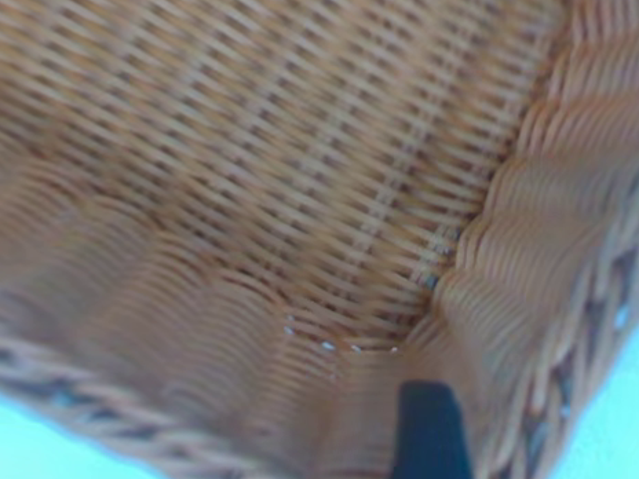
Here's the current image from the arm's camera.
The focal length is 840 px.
I'm trying to figure out how much farther back the spot at pixel x=10, y=41 is than the spot at pixel x=222, y=474. Any idea? Answer: 7.5 cm behind.
When you look at this photo, can you tell me which of the two, the spot at pixel x=58, y=384 or the spot at pixel x=153, y=186, is positioned farther away from the camera that took it? Answer: That's the spot at pixel x=153, y=186.
How much distance lies between the spot at pixel x=58, y=384 and the spot at pixel x=638, y=260, point to point? Answer: 13.0 cm or so.
please estimate depth for the spot at pixel x=638, y=260 Answer: Looks like 17.3 cm.
Give the depth of the spot at pixel x=156, y=47 relative to the camera. Answer: That's 26.0 cm.
I need the actual distance from the spot at pixel x=156, y=47 to the spot at pixel x=222, y=474, not the on-screen one. Answer: Estimated: 13.7 cm.
Along the viewing direction, how far away is the spot at pixel x=90, y=211? Answer: Its depth is about 25.3 cm.
